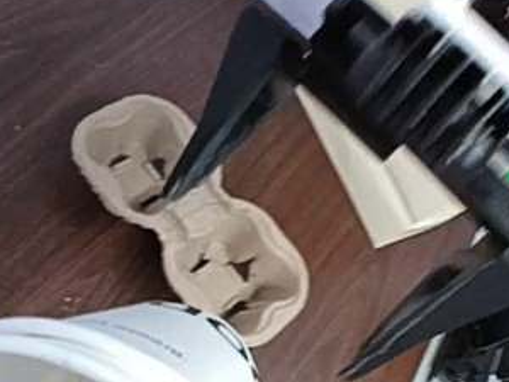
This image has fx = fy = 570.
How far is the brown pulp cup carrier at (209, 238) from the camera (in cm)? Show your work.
Real span ≈ 21.4 cm
Edge pixels: (104, 109), (282, 327)
Apparent span = √((282 − 104)² + (327 − 109)²) = 281 px
Distance from the camera = focal length × real span ÷ apparent span = 570 × 21.4 ÷ 281 = 43.4 cm
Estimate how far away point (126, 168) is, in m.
0.46
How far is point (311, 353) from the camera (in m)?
0.47
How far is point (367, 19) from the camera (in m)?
0.18
